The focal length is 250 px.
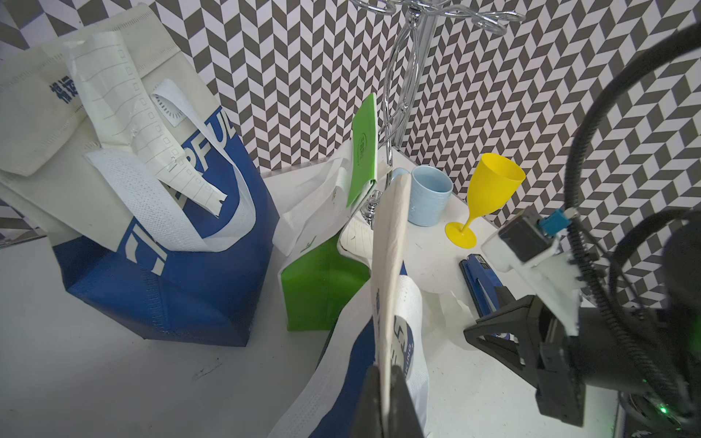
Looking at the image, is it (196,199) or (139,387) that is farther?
(139,387)

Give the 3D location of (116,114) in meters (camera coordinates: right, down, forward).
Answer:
(-0.177, -0.079, 0.170)

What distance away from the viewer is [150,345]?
29.0 cm

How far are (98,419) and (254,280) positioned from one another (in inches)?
7.17

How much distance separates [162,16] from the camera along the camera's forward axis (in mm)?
314

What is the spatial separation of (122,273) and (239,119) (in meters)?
0.339

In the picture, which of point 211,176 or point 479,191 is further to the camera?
point 479,191

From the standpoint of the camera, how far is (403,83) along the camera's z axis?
0.669 metres

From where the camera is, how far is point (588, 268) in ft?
0.526

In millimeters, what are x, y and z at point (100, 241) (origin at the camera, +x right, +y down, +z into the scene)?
(-178, 3, 160)

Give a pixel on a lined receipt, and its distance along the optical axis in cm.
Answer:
(125,110), 17.5 cm

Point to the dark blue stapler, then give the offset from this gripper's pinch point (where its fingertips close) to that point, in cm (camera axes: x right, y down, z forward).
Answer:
[478,280], offset (19.7, 2.7, 36.1)

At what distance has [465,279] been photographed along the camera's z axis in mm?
472

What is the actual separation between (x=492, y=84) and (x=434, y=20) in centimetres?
20.0

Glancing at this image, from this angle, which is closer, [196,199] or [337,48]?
[196,199]

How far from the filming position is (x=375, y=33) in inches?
20.72

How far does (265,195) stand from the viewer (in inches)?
14.11

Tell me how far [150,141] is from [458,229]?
0.538m

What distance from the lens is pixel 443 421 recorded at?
0.309 meters
